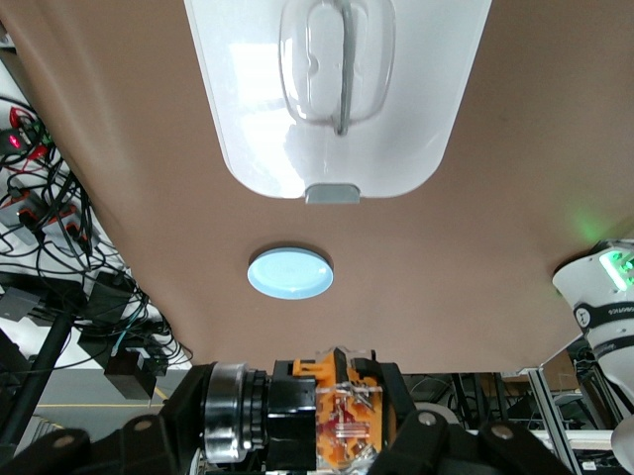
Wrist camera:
Q: So how far away from us is the switch at (332, 422) in this picture in cm?
A: 13.5cm.
Q: does the camera sit more than 30cm from the box at (258, 120)
Yes or no?
A: Yes.
Q: Is the spot at pixel (32, 375) nearer than 150cm to the camera or not? Yes or no?
A: Yes.
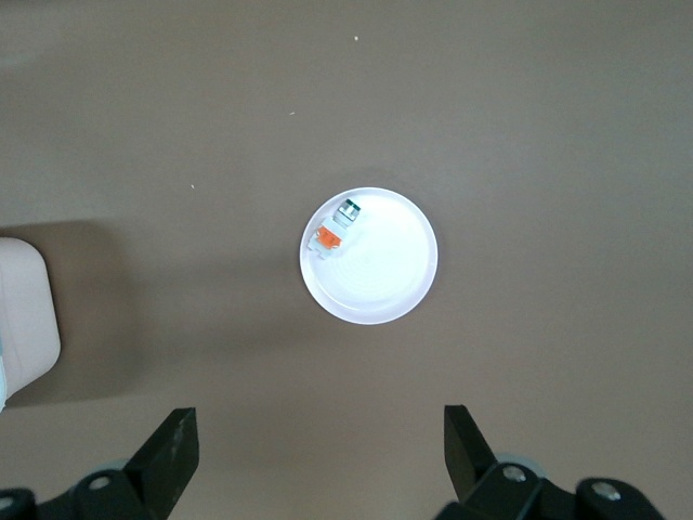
Q: So how far away from us is the spot at pixel (13, 303) in this picture in cm?
A: 49.7cm.
Q: does the camera sit more than 26cm from the box at (27, 314)
Yes or no?
A: Yes.
Q: Is the connector at (328, 236) nearer than 30cm to the camera or not? Yes or no?
A: No.
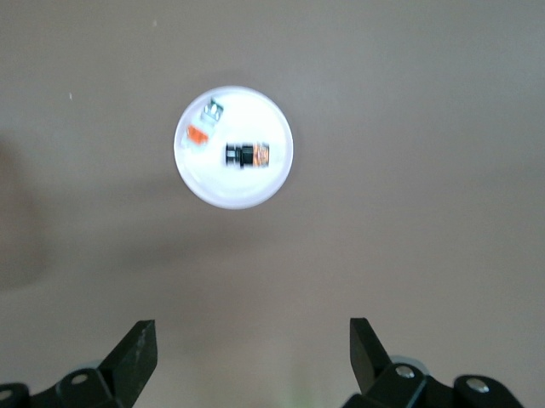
Q: So how far away from us is the spot at pixel (61, 28) in this picture in cm?
A: 47.2cm.
Q: does the camera sit more than 110cm from the spot at pixel (525, 205)
Yes or no?
A: No.
Q: Is the switch at (248, 156) nearer than 110cm to the camera or not? Yes or no?
A: Yes.
